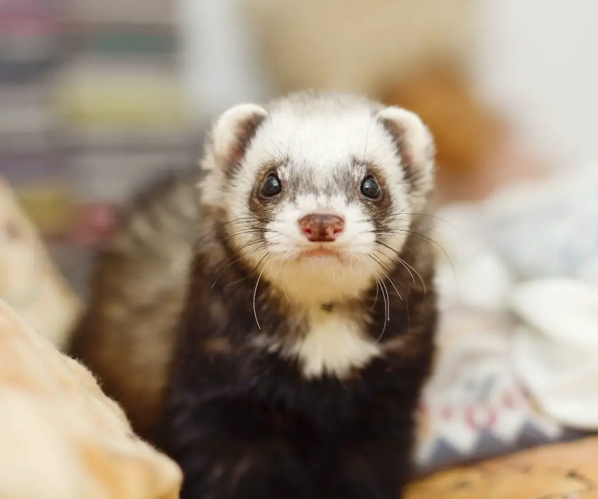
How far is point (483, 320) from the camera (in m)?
0.42
